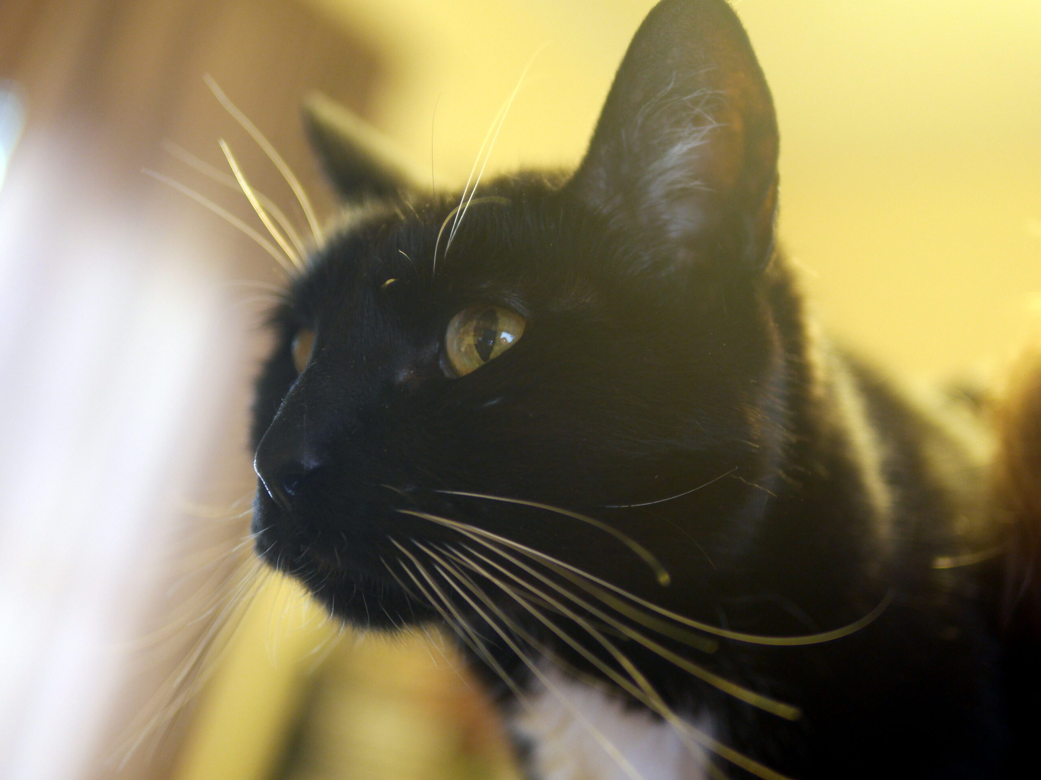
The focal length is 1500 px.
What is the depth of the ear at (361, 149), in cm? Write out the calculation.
Opposite edges: (309, 94), (401, 200)
True size ~ 3.3 cm
Size in pixels = sqrt((401 - 309)**2 + (200 - 94)**2) = 140 px
Distance from the camera = focal length * true size / size in pixels = 1500 * 3.3 / 140 = 35.4 cm
